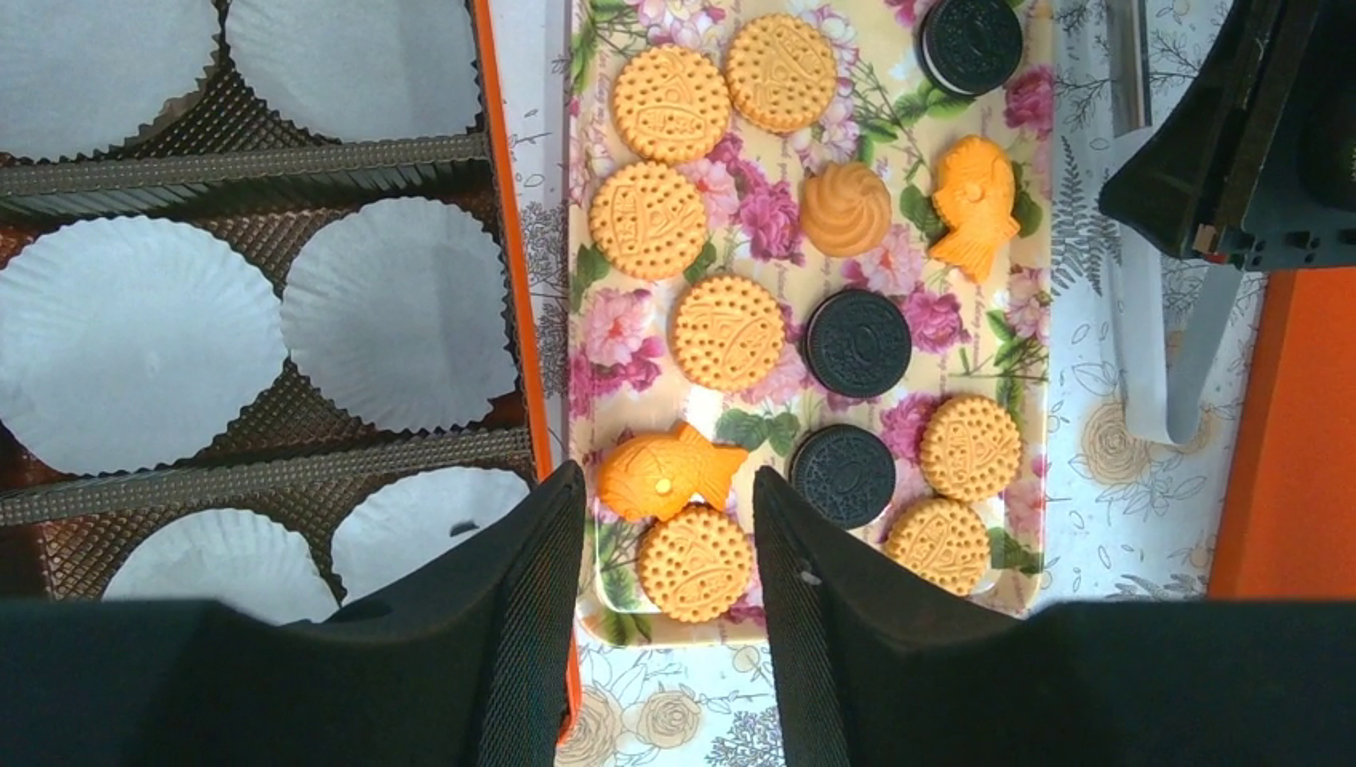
**Looking at the gripper camera image, is the round tan cookie @ (646, 214) wider than 2 centimetres? (yes/no)**
yes

**To get the floral tray @ (891, 123) over to the round tan cookie @ (646, 214), would it have to go right or left in the image?**
left

**With respect to the round tan cookie @ (646, 214), what is the relative position of the black cookie @ (840, 472) along the camera's left/right, up/down and forward/back axes? I need it in centimetres.**
8.2 centimetres to the right / 10.6 centimetres down / 1.5 centimetres forward

**Given the floral tray @ (891, 123), is the black cookie @ (840, 472) down or up from it in the picture?**
down

